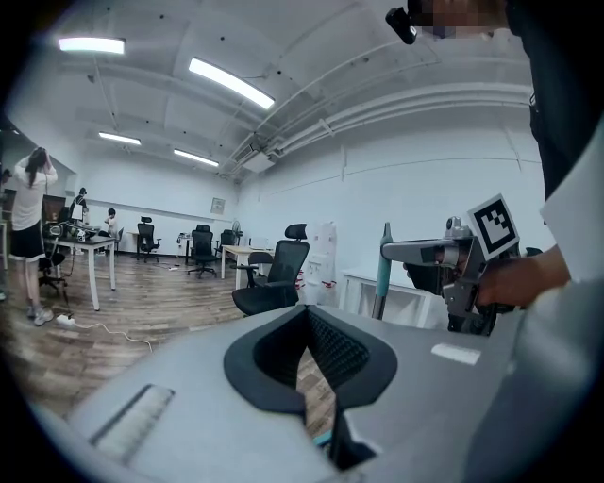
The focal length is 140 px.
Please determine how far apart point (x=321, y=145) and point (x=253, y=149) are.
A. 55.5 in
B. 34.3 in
A
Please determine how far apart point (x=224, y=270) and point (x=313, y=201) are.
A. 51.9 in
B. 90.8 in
B
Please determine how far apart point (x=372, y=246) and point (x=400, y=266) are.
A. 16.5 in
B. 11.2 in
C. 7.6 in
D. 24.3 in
A
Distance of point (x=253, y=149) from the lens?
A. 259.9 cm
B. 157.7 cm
A
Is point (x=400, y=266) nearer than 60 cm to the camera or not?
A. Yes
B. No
B
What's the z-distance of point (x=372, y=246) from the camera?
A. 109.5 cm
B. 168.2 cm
B
